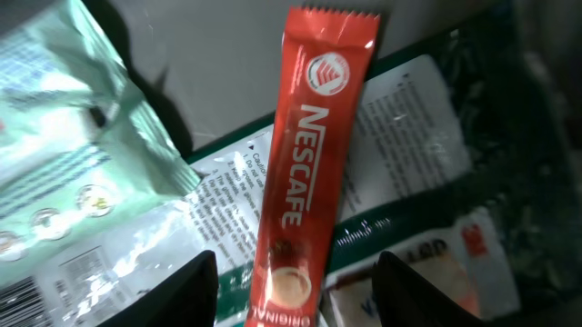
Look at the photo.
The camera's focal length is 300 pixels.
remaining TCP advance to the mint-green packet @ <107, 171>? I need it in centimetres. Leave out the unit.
2.4

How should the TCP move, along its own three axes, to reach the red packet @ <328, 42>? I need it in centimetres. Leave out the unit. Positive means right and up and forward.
1.4, 6.5, 4.4

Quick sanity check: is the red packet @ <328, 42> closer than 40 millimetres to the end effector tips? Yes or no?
No

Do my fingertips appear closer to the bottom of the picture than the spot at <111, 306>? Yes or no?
No

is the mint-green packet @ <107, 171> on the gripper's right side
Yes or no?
No

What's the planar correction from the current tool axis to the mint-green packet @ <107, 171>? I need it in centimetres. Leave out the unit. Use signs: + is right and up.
-6.7, 2.2

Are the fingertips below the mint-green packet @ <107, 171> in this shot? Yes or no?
Yes

